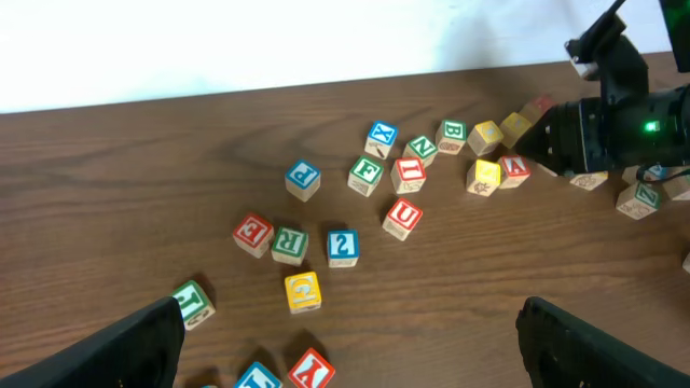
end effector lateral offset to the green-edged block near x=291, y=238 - Left 6 cm.
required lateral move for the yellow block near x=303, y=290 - Left.
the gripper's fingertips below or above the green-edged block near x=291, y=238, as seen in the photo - Below.
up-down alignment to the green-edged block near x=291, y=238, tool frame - Down 12 cm.
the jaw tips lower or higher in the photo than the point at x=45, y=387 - Higher.
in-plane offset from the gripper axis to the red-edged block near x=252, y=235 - Left 9 cm; down 12 cm.
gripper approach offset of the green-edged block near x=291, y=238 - 23 cm.
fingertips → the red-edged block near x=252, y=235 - 27 cm.
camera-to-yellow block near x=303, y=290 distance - 33 cm.
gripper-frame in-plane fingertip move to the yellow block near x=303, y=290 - Left 4 cm; down 15 cm.
